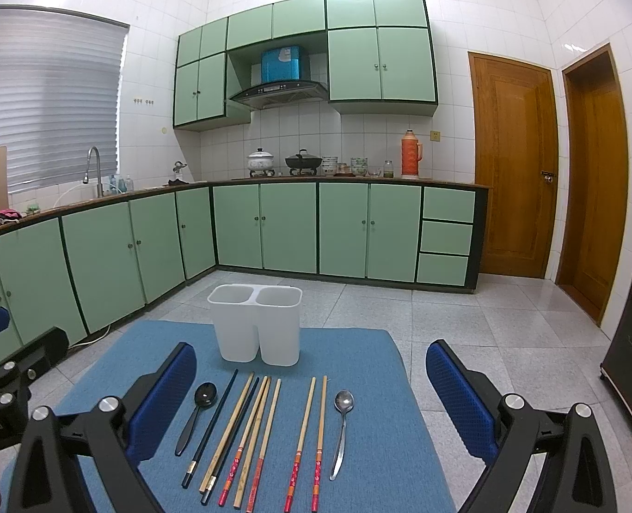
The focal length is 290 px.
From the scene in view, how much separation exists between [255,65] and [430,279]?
99.34 inches

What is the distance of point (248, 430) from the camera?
0.31 m

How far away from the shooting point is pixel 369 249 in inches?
77.93

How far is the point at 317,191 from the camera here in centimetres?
197.2

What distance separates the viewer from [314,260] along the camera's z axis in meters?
2.13

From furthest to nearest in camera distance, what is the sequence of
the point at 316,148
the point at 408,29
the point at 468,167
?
the point at 316,148
the point at 468,167
the point at 408,29

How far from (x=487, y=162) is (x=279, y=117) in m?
1.91

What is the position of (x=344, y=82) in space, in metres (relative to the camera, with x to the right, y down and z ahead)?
(0.207, -1.256, 1.767)

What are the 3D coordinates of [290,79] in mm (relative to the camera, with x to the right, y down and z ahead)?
(-187, -1345, 1846)

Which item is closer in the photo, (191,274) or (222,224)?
(191,274)

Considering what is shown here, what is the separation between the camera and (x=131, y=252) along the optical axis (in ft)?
4.80

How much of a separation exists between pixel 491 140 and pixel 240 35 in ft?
7.64

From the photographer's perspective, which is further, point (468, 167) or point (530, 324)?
point (468, 167)

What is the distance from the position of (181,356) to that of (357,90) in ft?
6.88

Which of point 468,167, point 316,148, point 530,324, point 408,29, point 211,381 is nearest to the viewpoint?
point 211,381

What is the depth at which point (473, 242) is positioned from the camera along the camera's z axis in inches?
68.30

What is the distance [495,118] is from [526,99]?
42.4 centimetres

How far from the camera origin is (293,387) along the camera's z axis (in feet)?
1.32

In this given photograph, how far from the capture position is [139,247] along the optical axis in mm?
1534

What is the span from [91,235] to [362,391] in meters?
1.54

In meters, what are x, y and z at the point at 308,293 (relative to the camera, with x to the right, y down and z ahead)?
(-0.050, 0.253, 1.939)

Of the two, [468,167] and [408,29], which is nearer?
[408,29]

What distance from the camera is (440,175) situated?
2178 mm
